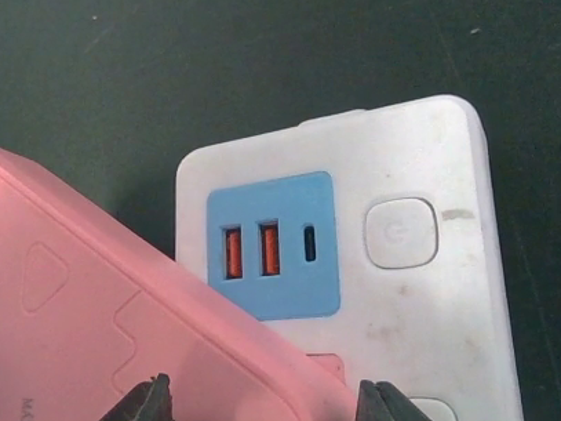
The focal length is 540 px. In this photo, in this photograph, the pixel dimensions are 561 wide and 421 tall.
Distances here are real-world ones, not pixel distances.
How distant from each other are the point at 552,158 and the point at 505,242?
2.3 cm

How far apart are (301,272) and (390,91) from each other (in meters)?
0.064

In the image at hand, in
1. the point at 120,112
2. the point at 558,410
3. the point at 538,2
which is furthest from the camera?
the point at 120,112

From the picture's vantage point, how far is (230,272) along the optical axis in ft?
0.432

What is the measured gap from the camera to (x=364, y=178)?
122 millimetres

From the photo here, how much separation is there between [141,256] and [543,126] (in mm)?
102

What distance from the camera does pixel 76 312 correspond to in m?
0.107

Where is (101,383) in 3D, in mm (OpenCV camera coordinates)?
(-34, 33, 101)

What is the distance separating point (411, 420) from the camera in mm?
75

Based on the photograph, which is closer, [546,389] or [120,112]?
[546,389]

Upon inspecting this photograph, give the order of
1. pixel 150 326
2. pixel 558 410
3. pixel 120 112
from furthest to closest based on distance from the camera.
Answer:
pixel 120 112 → pixel 558 410 → pixel 150 326

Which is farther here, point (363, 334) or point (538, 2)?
point (538, 2)

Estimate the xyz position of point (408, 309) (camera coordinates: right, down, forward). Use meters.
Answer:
(0.026, 0.020, 0.112)

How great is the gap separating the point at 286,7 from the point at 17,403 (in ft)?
0.455

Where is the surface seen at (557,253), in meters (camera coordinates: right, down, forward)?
(0.065, 0.010, 0.129)

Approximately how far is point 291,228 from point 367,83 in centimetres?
5.7

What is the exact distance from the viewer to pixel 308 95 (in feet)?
0.545

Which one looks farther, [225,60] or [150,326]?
[225,60]

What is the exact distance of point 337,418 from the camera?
0.301 ft

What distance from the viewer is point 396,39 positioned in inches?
6.24

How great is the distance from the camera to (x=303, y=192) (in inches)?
5.01

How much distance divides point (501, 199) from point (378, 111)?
0.040 meters

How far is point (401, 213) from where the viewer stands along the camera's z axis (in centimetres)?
11.7
